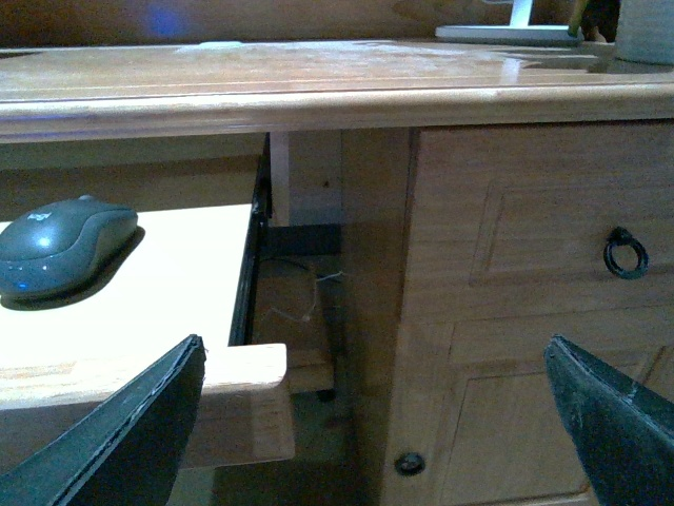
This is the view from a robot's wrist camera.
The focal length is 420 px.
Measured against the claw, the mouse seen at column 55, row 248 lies left.
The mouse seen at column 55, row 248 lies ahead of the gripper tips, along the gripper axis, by 0.111 meters.
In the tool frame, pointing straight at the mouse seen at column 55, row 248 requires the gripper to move down.
